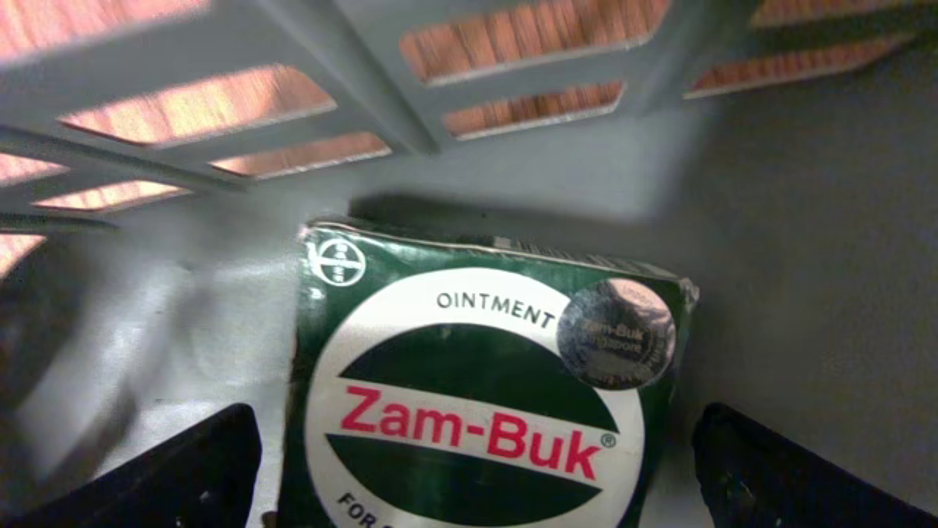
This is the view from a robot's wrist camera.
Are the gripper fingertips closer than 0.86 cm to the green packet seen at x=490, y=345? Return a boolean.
false

